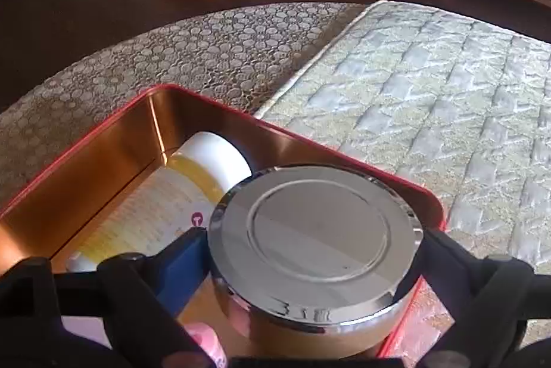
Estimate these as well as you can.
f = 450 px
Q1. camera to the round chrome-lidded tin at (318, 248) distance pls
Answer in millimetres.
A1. Roughly 112 millimetres.

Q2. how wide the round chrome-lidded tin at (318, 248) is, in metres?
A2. Looks like 0.054 metres.

